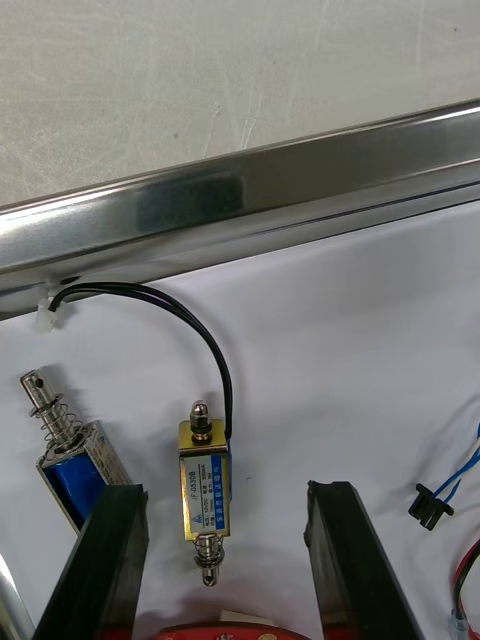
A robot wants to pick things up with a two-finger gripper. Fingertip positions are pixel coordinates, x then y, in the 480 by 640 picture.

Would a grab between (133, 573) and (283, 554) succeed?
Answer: Yes

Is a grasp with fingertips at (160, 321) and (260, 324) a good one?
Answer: No

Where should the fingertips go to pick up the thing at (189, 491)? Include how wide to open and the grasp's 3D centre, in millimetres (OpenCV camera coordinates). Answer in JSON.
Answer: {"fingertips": [[148, 503], [266, 487]], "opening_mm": 37, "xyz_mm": [-7, 57, 120]}

